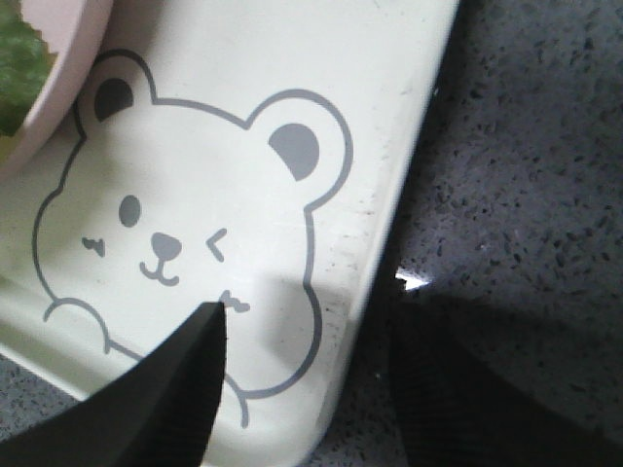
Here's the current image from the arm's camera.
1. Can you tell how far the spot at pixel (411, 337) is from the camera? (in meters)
Approximately 0.102 meters
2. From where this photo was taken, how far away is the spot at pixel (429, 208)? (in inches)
Approximately 4.9 inches
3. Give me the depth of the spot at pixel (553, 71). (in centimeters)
Approximately 11.6 centimeters
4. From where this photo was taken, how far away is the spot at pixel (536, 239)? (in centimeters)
Approximately 11.6 centimeters
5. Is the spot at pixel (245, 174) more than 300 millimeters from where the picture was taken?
No
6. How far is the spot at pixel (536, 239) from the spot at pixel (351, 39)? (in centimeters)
Approximately 6.9 centimeters
